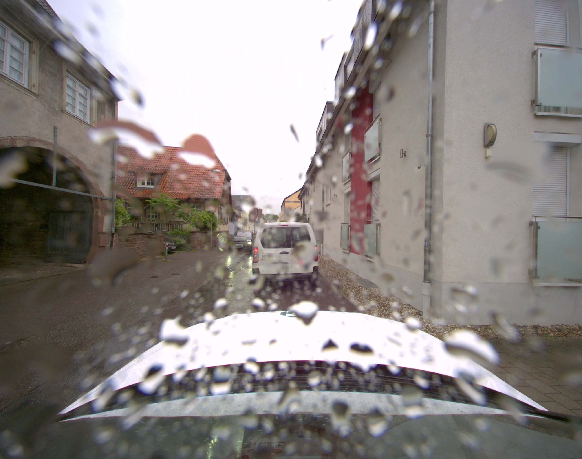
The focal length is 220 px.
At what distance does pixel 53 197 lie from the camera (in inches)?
319

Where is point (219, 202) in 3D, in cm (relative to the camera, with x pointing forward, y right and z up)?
(2037, -702, 241)

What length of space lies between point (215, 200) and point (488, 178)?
18.5 metres

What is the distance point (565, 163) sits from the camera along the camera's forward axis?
3972 mm

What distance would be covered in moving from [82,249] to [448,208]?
38.0 ft

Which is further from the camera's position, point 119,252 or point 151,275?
point 119,252

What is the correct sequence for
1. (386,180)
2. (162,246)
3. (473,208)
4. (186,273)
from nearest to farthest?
(473,208) < (386,180) < (186,273) < (162,246)

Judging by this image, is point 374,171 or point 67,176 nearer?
point 374,171

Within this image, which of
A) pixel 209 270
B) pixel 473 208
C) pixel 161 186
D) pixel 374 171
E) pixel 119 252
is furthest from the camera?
pixel 161 186

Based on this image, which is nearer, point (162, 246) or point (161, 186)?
point (162, 246)

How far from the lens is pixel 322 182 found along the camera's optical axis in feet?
45.9

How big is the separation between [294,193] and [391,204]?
49.9 metres

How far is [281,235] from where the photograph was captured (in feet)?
18.7

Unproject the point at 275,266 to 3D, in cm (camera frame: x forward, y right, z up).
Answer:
(560, -51, -98)

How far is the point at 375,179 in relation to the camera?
6.65 metres

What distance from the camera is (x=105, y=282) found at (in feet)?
19.6

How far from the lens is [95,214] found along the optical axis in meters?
8.25

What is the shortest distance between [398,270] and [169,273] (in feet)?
23.9

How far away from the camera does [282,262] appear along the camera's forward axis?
556 cm

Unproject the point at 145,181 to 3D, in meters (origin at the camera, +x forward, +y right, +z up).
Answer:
(18.84, -12.93, 3.98)

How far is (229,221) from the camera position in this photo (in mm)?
28042

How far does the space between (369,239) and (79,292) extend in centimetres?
763

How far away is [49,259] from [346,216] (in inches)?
452
